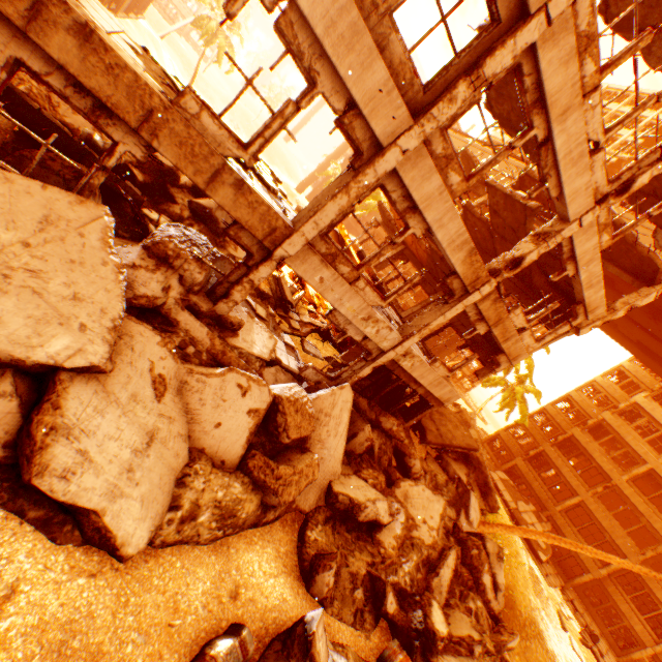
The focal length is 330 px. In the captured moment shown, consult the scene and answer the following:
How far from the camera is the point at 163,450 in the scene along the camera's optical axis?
5543mm

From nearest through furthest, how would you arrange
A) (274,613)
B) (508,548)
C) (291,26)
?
1. (291,26)
2. (274,613)
3. (508,548)

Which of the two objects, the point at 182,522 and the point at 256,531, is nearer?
the point at 182,522

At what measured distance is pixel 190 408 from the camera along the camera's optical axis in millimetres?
6340

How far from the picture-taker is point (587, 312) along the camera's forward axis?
1177 cm

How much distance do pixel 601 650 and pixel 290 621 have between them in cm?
3293

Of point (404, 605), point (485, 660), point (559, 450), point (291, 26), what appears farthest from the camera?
point (559, 450)

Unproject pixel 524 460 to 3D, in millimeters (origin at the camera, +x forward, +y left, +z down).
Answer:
(33469, -19611, 13126)

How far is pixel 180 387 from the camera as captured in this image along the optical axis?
629 centimetres

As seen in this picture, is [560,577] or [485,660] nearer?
[485,660]

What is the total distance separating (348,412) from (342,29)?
8.28 m

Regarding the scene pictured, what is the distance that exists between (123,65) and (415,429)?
16337 mm

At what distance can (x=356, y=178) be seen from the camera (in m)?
6.48

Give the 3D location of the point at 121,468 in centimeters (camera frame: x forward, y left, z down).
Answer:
(476, 301, 197)

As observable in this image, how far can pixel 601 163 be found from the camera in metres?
7.89

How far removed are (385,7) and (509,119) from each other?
16.4 feet

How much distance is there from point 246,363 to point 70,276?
4469mm

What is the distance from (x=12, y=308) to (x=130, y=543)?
3.45 metres

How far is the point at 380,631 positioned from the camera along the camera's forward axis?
708 cm

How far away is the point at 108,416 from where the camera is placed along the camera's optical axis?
4770 mm

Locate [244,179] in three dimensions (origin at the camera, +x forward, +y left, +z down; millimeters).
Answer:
(6121, 1597, -2802)

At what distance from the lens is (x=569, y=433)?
32.2 metres

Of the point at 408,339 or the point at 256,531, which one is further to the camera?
the point at 408,339
